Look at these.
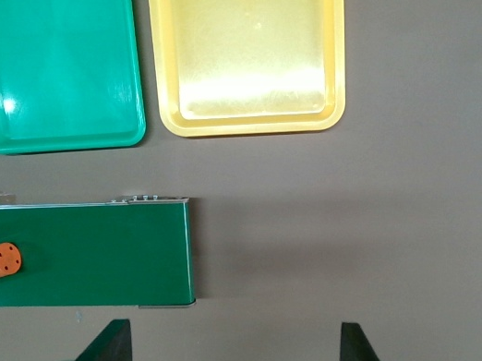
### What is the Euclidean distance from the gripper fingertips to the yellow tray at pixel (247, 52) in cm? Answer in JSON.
{"result_cm": 44.8}

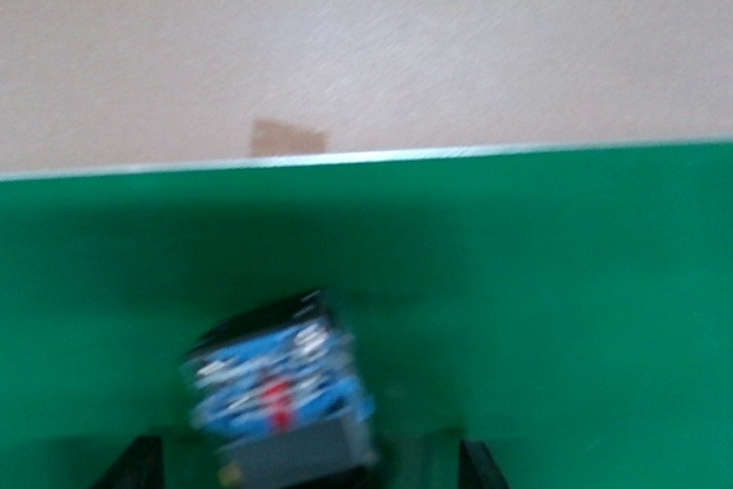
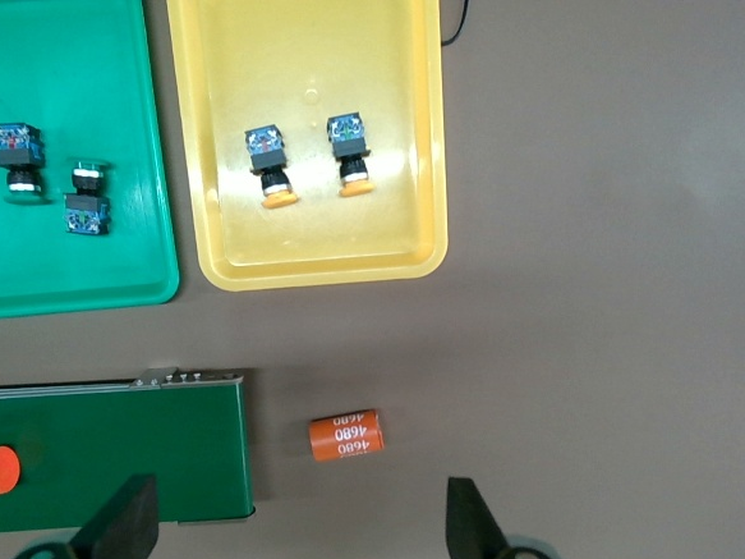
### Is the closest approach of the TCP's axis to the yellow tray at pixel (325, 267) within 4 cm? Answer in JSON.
{"result": false}

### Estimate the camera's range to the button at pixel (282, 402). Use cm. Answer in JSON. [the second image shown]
{"result_cm": 12.6}

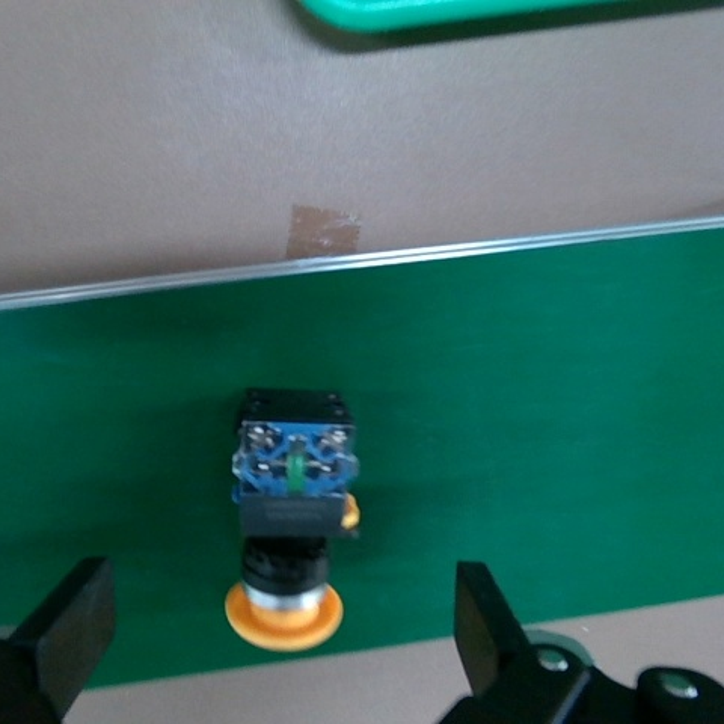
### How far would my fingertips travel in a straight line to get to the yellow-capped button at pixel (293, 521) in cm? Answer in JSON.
{"result_cm": 1.5}

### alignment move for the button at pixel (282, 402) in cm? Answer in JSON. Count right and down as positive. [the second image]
{"right_cm": -0.6, "down_cm": -3.1}

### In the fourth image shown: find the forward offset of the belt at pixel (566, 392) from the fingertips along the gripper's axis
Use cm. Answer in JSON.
{"result_cm": 4.2}

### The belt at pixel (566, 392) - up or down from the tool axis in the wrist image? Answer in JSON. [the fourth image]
{"result": "up"}

